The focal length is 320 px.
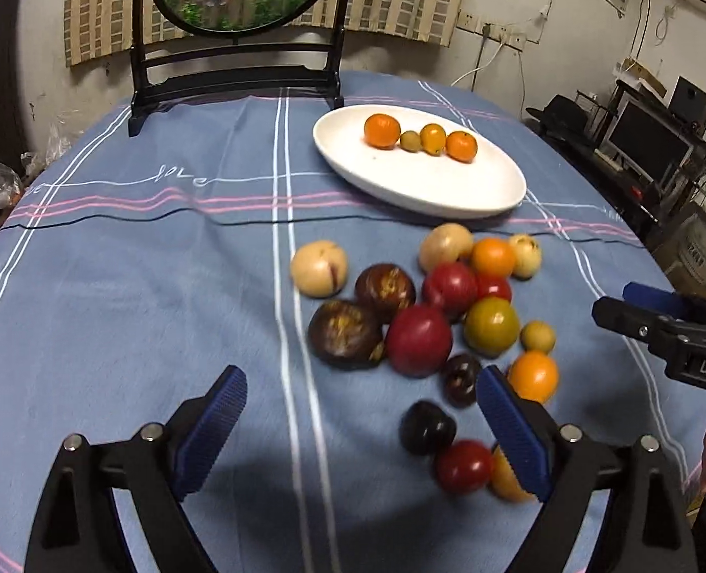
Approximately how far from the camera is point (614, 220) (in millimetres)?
364

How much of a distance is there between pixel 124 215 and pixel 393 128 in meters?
0.313

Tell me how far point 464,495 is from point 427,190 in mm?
281

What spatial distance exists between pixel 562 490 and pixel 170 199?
0.322 meters

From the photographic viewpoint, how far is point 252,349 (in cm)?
17.5

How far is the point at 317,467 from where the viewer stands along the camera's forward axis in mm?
142

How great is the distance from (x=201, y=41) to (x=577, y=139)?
147.7 centimetres

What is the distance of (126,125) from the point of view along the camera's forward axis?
369 millimetres

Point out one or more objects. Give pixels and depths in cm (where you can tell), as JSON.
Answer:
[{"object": "monitor", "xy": [652, 145]}, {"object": "white oval plate", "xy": [412, 181], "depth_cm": 32.3}, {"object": "orange", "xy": [382, 130], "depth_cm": 34.1}, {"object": "black wooden stand", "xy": [233, 79], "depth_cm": 41.7}, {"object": "dark fruit", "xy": [427, 435], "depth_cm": 14.1}]

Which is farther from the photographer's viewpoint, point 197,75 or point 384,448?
point 197,75

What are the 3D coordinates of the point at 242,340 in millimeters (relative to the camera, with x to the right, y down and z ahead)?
(-66, 32, 178)

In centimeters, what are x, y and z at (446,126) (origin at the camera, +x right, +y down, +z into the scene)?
(13.6, -23.4, 40.3)

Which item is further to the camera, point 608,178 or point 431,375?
point 608,178

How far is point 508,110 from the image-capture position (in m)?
1.137

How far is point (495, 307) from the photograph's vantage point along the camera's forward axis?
0.186 metres

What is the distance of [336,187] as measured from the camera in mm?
298

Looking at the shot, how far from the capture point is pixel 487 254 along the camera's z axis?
9.09 inches

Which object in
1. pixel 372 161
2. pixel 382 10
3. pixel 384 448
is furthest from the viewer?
pixel 382 10
